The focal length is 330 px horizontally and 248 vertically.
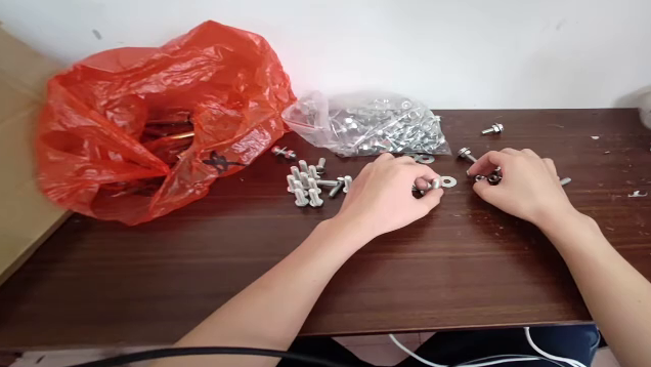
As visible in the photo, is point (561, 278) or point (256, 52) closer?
point (561, 278)

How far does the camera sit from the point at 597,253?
0.699 feet

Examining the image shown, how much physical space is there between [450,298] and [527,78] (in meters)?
0.408

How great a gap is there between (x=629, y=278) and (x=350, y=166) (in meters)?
0.304

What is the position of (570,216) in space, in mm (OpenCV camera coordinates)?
(202, 37, 239)

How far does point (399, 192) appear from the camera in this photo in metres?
0.279

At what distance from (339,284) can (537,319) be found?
0.159m

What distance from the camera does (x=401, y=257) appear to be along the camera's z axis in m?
0.289

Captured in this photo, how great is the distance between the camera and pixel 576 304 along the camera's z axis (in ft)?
0.758

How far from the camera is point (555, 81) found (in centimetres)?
41.5

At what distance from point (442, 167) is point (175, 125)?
1.199 ft

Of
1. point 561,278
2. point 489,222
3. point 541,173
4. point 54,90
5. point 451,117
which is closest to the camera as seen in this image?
point 561,278

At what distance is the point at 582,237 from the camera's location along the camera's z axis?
0.224m

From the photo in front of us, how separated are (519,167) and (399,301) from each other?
18.8 centimetres

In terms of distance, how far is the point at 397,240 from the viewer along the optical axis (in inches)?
11.98

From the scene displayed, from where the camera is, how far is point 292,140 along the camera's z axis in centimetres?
44.1

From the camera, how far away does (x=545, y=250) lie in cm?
27.0

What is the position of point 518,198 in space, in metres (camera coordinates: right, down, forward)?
(0.170, 0.018, 0.265)

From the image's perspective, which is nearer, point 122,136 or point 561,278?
point 561,278

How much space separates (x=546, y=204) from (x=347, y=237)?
0.567 ft

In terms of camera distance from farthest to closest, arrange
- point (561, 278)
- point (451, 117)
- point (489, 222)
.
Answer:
point (451, 117), point (489, 222), point (561, 278)

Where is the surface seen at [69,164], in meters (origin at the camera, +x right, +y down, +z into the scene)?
(-0.220, -0.024, 0.353)

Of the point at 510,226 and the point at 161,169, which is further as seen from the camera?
the point at 161,169
